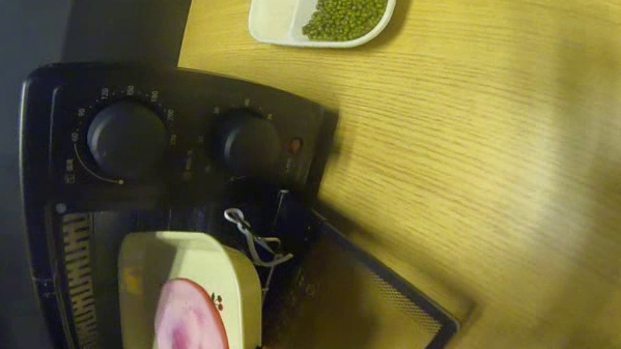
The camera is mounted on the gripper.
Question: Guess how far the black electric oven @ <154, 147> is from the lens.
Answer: About 143 mm

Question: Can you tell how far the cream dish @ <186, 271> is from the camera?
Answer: About 170 mm

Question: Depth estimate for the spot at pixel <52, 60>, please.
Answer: About 330 mm

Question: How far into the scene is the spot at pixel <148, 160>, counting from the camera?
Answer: About 143 mm

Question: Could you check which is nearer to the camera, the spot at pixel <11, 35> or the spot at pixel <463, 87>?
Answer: The spot at pixel <463, 87>

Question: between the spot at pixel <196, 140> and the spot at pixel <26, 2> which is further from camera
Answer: The spot at pixel <26, 2>

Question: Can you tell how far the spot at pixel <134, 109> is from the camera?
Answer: About 132 mm

